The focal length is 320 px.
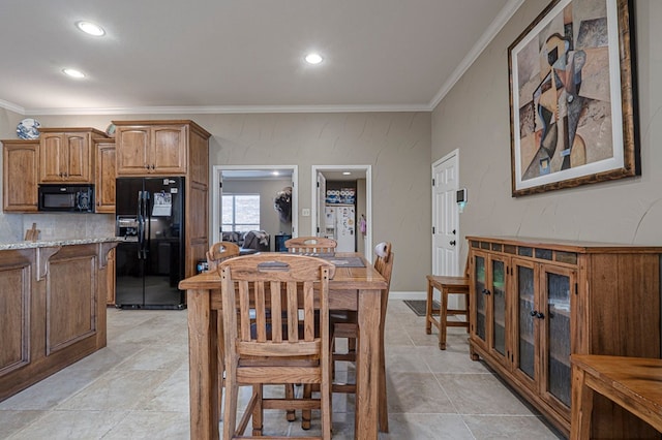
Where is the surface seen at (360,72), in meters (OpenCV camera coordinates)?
(0.33, -1.67, 3.57)

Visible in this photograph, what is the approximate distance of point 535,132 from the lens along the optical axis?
7.20 feet

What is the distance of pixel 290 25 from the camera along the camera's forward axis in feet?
8.96

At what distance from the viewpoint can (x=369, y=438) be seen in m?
1.41

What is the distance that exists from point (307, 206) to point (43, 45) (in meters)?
3.25

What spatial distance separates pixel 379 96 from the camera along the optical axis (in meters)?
4.22

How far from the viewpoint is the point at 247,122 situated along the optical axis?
4.61 metres

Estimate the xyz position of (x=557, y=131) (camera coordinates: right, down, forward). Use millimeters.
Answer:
(1417, -555, 1977)

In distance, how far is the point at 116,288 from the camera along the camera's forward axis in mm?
4074

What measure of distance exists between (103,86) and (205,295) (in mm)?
3904

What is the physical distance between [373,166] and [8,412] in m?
4.18

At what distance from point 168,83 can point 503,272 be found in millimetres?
4086

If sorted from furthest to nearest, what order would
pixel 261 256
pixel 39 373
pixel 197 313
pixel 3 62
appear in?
1. pixel 3 62
2. pixel 39 373
3. pixel 197 313
4. pixel 261 256

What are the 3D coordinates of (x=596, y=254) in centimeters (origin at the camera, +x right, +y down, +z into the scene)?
(113, 15, 134)

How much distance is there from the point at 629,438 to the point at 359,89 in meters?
3.82

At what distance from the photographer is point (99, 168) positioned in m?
4.21

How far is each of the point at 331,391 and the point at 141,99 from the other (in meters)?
4.55

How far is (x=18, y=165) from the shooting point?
4.30 metres

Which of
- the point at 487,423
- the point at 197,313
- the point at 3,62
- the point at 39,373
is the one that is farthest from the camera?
the point at 3,62

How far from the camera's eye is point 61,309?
239 cm

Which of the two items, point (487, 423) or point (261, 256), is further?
point (487, 423)

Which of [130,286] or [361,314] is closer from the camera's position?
[361,314]

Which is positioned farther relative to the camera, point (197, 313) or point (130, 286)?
point (130, 286)
